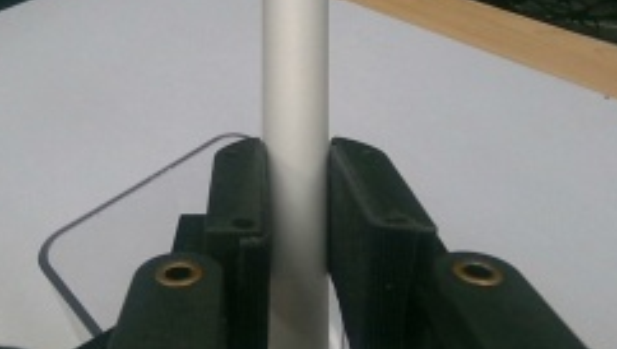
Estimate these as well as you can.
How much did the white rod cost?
Can't tell from the photo.
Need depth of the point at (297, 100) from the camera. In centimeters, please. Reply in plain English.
The point at (297, 100) lies at roughly 9.5 centimeters from the camera.
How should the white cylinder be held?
Gently but firmly, centered between the jaws.
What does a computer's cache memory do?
Stores frequently used data for fast access.
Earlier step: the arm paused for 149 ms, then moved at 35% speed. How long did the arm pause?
149 ms
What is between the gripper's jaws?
A smooth white cylindrical rod is between the two dark jaws.
